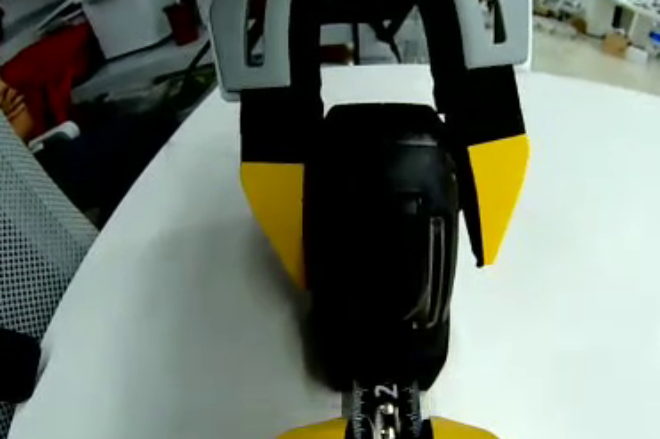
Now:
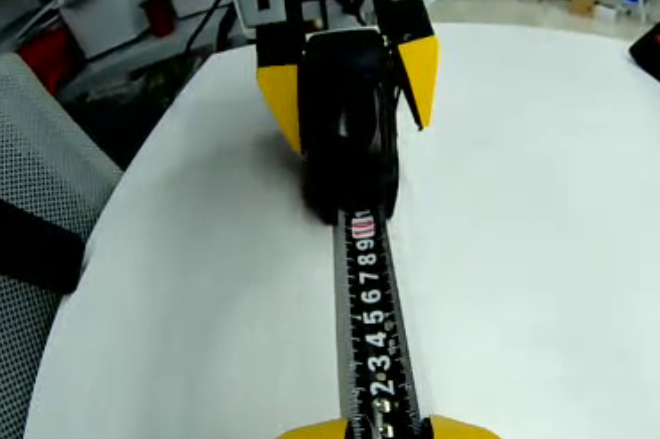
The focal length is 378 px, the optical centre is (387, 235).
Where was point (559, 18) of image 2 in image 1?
[590, 57]
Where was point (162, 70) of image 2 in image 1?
[182, 78]
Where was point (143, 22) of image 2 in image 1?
[165, 27]
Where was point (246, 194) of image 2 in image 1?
[232, 307]
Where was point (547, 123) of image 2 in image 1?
[615, 230]
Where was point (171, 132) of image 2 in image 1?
[159, 184]
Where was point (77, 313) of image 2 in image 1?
[36, 420]
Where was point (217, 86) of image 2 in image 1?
[221, 126]
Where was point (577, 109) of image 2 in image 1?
[646, 207]
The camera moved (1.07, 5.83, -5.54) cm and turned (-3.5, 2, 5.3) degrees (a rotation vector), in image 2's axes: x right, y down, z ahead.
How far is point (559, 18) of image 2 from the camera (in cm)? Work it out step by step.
In image 1: (590, 57)
Lens distortion: too large to triangulate
Depth by eye ≈ 286.4 cm
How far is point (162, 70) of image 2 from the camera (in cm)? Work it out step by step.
In image 1: (182, 78)
Lens distortion: too large to triangulate
Depth by eye ≈ 117.6 cm
